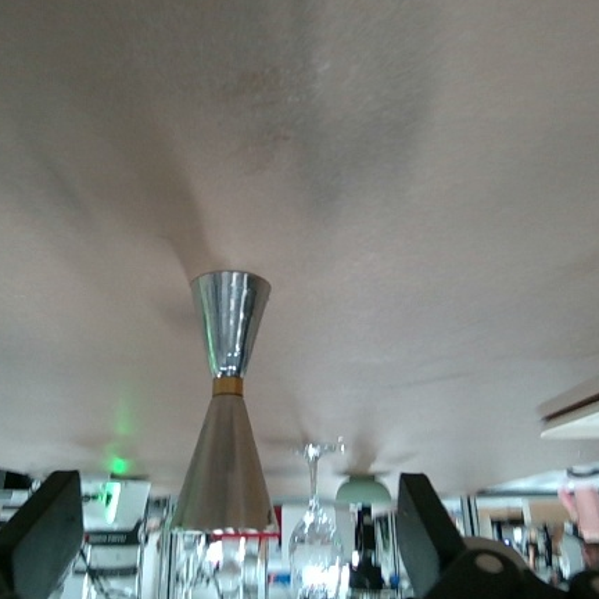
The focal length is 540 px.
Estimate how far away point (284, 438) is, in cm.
71.7
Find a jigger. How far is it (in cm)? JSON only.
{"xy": [225, 406], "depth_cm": 24.8}
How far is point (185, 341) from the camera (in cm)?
34.8
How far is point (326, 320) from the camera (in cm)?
31.4
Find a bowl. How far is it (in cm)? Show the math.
Location: (362, 490)
Endpoints: (337, 490), (388, 490)
Apparent size = 388 − 337 = 51 px
Actual size ≈ 11.8 cm
Depth = focal length × actual size / apparent size = 540 × 11.8 / 51 = 124.9 cm
